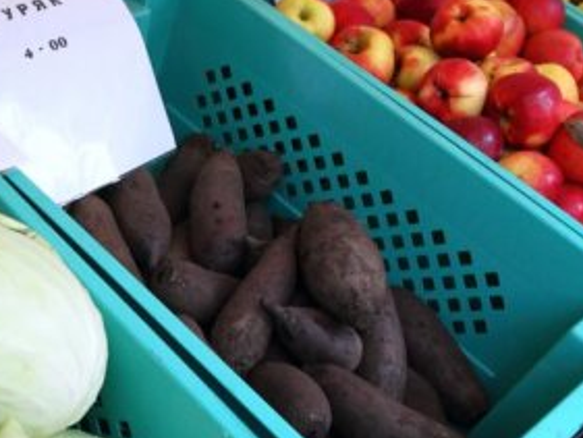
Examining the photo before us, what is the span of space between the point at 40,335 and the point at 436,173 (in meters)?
0.78

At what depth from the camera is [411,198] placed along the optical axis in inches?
56.3

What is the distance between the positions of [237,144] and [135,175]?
273mm

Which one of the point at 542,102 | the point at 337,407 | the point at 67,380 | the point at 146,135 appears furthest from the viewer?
the point at 542,102

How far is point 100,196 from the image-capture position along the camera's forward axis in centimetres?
131

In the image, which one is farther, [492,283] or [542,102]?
[542,102]

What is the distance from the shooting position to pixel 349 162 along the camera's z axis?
1.47 meters

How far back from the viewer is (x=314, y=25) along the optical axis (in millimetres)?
1644

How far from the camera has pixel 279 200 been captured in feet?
4.95

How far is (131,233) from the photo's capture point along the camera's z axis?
49.3 inches

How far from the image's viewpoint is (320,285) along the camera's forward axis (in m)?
1.24

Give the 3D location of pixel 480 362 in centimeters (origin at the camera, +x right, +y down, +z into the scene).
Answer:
(26, 20, 139)

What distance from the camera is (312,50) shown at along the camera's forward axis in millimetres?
1446

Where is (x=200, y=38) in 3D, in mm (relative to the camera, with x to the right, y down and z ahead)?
(-148, -284, 1561)

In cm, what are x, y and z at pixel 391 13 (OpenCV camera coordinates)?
(17, -37, 185)

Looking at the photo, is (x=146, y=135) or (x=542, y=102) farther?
(x=542, y=102)

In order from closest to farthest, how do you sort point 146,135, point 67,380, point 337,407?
point 67,380 < point 337,407 < point 146,135

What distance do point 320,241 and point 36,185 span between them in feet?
1.26

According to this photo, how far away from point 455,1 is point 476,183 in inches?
21.4

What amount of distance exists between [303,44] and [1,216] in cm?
69

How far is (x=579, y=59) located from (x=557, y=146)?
0.27 metres

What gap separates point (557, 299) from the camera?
4.37 ft
